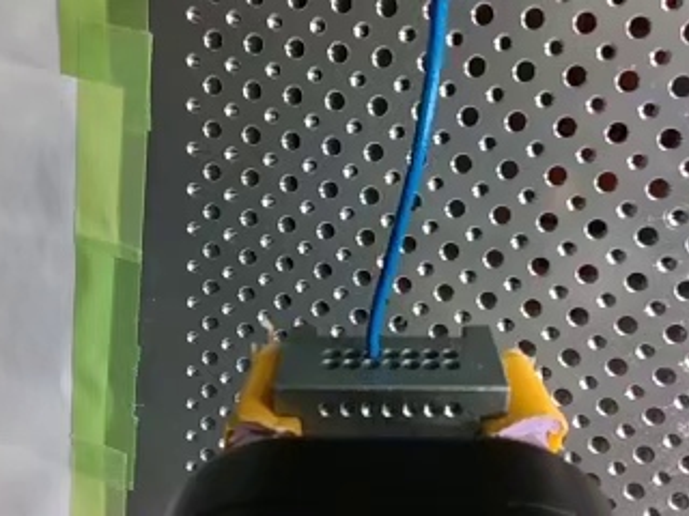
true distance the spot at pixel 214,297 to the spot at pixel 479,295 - 5 inches
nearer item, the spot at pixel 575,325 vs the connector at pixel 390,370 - the connector at pixel 390,370
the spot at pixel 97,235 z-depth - 14 inches
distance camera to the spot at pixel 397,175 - 12 inches
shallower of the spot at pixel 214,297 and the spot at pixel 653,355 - the spot at pixel 653,355
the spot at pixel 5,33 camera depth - 13 inches
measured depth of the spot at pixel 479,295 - 12 inches
